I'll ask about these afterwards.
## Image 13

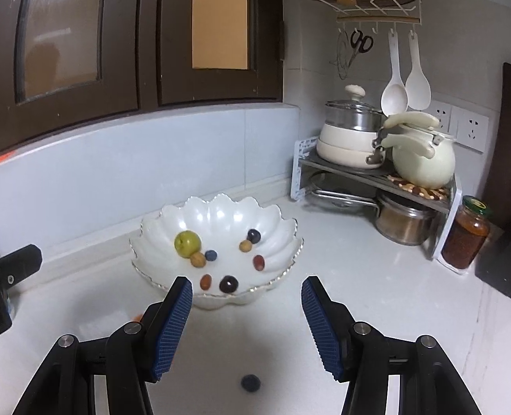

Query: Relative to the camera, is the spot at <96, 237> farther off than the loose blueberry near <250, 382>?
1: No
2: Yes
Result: 2
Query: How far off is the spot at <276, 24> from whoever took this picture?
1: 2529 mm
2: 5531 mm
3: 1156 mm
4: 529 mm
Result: 4
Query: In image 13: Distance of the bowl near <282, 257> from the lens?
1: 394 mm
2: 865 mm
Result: 1
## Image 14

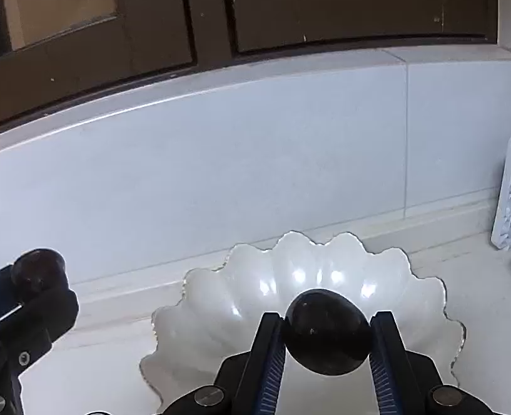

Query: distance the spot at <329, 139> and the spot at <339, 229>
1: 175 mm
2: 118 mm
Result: 2
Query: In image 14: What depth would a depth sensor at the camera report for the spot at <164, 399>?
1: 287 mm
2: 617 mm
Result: 1
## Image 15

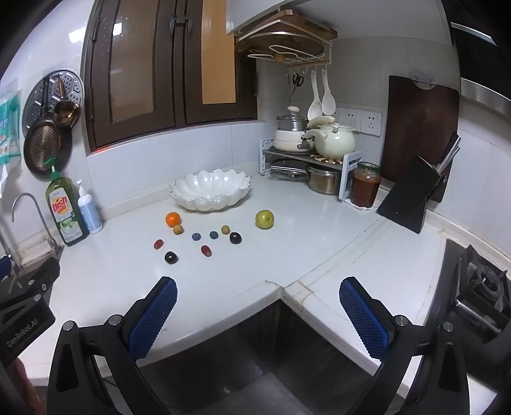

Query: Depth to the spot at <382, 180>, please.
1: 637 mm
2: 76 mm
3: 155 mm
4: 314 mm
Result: 1
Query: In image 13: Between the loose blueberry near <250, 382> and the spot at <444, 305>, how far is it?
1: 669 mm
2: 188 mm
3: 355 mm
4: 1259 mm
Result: 3
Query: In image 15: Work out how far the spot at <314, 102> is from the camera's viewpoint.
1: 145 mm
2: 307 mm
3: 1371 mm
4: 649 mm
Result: 4
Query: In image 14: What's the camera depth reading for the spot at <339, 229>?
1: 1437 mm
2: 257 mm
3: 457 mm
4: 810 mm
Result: 3
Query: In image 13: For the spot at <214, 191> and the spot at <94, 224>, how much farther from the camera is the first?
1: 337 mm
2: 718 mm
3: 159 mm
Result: 3
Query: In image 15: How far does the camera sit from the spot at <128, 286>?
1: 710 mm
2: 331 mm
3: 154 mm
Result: 2
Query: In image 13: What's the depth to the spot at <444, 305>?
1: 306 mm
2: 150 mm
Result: 1
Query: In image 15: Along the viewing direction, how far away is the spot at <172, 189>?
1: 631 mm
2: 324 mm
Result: 1
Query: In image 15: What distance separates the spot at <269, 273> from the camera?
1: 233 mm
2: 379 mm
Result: 2
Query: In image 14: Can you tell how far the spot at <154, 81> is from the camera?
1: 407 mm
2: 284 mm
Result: 1
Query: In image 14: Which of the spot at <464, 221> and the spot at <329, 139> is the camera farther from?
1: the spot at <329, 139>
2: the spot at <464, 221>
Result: 2
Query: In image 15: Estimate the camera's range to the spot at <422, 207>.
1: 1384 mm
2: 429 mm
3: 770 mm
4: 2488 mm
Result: 2
